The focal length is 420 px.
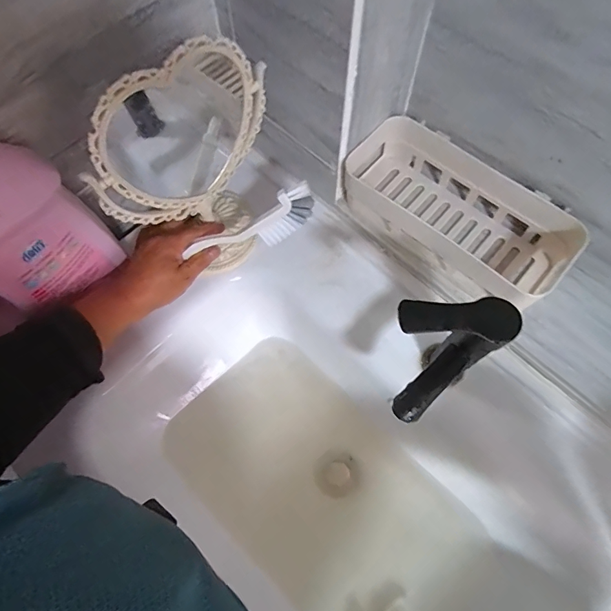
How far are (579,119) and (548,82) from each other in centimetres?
4.3

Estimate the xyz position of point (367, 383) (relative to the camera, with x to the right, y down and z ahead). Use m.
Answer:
(0.077, 0.098, 0.511)

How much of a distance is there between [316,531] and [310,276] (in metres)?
0.383

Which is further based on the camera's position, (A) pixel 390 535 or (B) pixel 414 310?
(A) pixel 390 535

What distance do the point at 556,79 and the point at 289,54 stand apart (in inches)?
9.79

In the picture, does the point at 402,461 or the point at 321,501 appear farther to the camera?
the point at 321,501

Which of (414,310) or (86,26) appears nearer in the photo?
(414,310)

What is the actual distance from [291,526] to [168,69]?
60.1 centimetres

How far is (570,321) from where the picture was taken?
0.455m

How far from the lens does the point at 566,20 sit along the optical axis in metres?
0.335

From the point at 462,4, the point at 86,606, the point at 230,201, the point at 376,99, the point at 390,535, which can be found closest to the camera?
the point at 86,606

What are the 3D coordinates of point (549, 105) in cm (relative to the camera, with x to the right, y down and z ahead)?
(22.4, -18.3, 39.0)

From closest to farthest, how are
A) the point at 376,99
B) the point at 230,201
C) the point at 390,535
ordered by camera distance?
the point at 376,99 → the point at 390,535 → the point at 230,201

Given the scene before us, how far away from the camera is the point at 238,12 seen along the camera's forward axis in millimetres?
449

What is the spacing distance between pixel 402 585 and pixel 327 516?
155 millimetres

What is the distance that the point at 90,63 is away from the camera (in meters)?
0.428

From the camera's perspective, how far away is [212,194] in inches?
19.56

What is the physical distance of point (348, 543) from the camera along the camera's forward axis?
531 millimetres

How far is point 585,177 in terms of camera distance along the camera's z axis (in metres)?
0.411

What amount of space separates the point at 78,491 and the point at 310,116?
0.416 metres

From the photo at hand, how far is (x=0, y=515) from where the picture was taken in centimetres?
20.6

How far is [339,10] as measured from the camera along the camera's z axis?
349 mm

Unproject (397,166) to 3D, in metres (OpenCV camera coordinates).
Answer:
(0.122, -0.183, 0.558)
